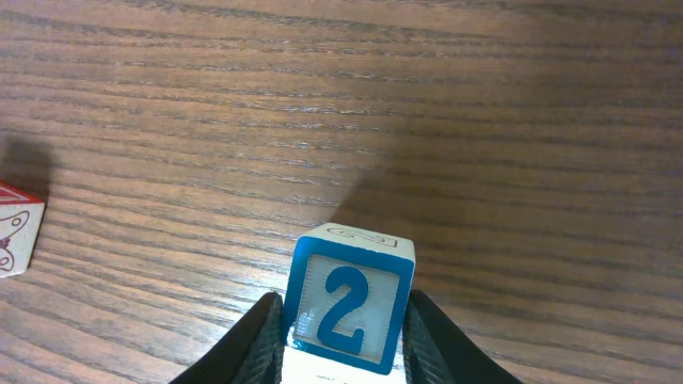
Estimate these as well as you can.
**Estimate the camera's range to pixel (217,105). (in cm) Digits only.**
12.2

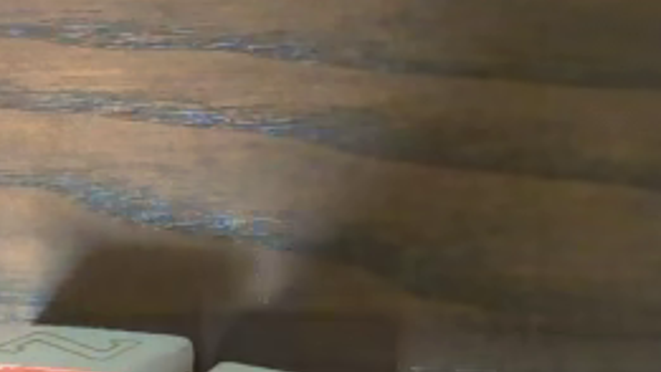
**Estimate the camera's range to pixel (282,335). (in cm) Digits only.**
13.1

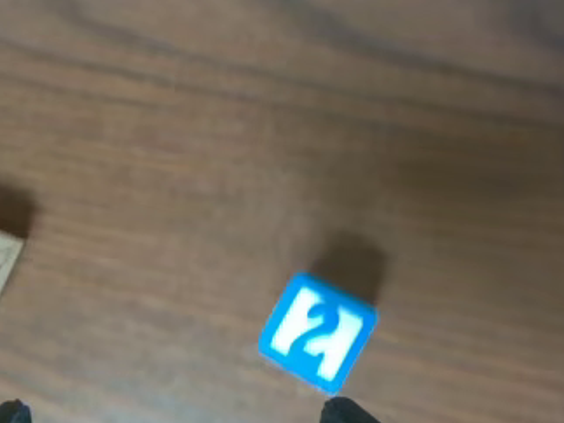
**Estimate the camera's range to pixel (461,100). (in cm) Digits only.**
23.0

